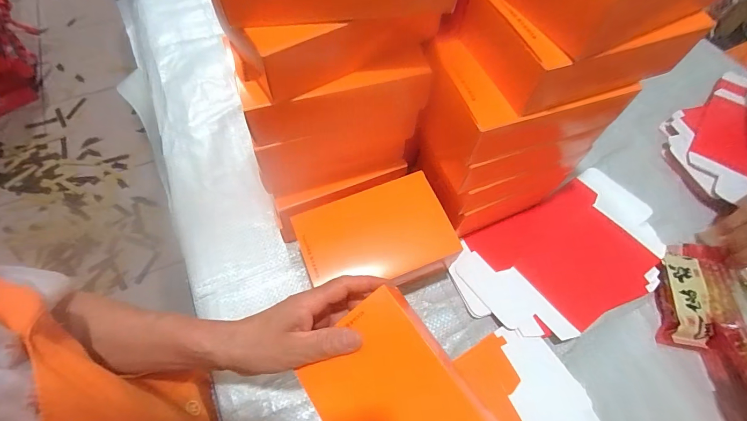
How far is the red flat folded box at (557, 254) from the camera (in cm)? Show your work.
Endpoints: (470, 311), (651, 208)
Physical size ≈ 25.1 cm
Size in pixels = √((651 − 470)² + (311 − 208)²) = 208 px
Focal length ≈ 370 px
Depth = focal length × physical size ÷ size in pixels = 370 × 25.1 ÷ 208 = 44.6 cm
